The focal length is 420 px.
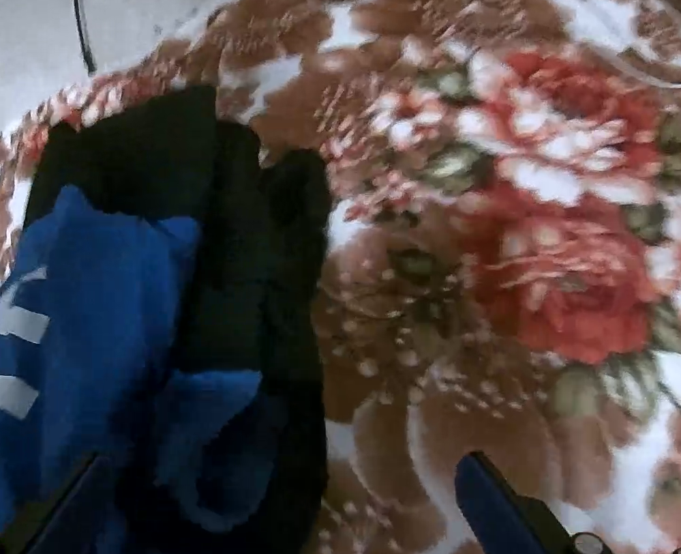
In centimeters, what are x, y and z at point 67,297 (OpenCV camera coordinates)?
(-11.7, 0.5, 15.3)

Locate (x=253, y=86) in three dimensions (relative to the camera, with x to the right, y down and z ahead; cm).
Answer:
(-8.5, -20.5, 40.5)

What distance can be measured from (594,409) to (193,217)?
0.752 feet

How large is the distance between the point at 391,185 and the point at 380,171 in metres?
0.018

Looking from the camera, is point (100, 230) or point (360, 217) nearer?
point (100, 230)

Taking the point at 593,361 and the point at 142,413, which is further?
the point at 593,361

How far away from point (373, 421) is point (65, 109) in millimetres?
638

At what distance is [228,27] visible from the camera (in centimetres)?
44.8

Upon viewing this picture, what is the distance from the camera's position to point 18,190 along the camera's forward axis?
18.79 inches

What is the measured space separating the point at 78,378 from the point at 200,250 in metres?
0.079

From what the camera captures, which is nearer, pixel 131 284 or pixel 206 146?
pixel 131 284

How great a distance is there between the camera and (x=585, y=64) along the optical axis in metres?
0.304

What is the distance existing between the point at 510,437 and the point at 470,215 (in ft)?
0.496

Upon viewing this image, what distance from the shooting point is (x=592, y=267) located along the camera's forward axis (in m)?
0.235

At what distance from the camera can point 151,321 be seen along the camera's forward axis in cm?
15.6

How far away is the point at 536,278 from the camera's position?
242 millimetres

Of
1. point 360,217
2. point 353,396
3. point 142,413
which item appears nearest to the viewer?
point 142,413

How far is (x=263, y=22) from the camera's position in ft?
1.407

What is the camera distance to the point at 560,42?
0.318 m

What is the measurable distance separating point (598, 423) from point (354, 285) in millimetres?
173

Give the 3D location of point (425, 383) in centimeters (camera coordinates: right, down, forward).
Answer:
(4.8, 5.8, 22.5)

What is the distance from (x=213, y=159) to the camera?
0.677 feet

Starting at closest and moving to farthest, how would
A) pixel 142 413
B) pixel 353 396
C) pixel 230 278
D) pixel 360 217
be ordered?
pixel 142 413, pixel 230 278, pixel 353 396, pixel 360 217
